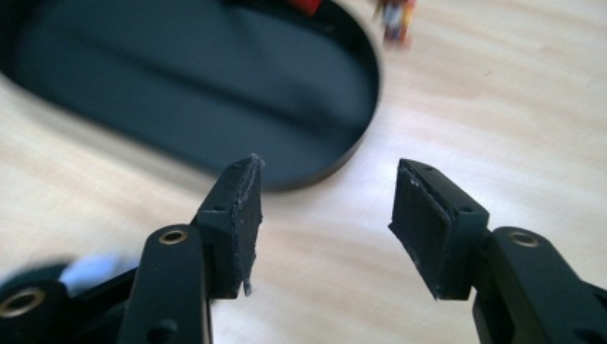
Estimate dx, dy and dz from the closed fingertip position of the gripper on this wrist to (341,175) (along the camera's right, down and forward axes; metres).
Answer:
(0.018, -0.004, 0.102)

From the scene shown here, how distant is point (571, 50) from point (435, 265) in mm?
271

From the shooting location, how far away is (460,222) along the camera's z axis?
71 mm

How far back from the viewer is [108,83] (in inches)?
9.36

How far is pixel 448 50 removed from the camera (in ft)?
0.81

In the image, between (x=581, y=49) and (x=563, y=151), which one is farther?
(x=581, y=49)

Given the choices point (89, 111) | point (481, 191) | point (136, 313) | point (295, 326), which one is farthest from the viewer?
point (89, 111)

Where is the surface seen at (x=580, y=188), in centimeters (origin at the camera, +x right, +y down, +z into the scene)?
(18.8, 1.1, 20.9)

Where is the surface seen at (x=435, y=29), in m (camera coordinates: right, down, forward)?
(0.108, -0.116, 0.252)

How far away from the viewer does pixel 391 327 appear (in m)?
0.18

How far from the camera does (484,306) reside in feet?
0.22

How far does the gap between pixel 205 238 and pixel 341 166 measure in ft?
0.49

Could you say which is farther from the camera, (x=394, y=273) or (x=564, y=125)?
(x=564, y=125)

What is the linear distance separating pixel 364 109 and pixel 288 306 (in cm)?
14.3

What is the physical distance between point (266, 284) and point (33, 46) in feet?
0.87

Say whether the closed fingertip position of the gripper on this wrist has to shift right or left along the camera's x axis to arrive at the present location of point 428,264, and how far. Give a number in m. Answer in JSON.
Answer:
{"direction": "right", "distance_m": 0.024}

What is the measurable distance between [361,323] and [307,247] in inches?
2.17

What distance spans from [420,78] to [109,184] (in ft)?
0.79

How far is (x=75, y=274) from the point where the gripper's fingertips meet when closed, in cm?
10.4

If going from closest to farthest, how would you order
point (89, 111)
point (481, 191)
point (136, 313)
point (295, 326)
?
1. point (136, 313)
2. point (295, 326)
3. point (481, 191)
4. point (89, 111)

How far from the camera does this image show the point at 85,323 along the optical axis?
6.1cm

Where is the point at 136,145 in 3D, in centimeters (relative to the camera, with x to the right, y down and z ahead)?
(-11.9, -1.9, 22.2)

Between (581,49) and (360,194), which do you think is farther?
(581,49)

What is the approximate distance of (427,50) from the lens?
246mm

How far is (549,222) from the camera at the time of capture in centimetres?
20.3

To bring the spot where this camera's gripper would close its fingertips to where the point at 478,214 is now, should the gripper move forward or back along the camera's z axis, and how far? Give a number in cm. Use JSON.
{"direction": "back", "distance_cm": 4.2}

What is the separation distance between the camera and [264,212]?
0.681 feet
